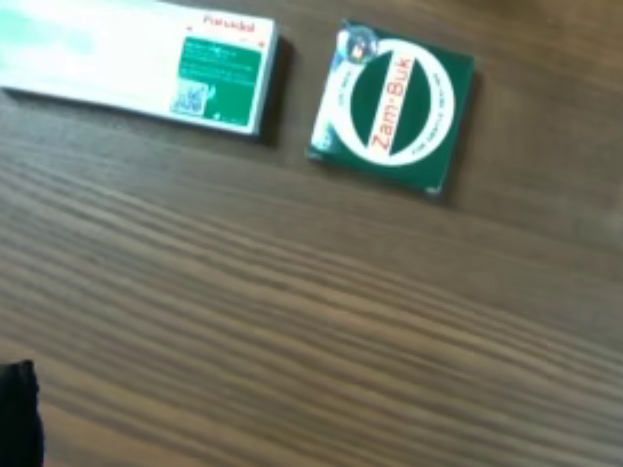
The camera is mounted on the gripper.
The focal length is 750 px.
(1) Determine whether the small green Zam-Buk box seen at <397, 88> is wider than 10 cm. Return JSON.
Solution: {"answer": false}
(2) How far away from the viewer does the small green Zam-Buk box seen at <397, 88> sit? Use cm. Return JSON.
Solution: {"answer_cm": 33.0}
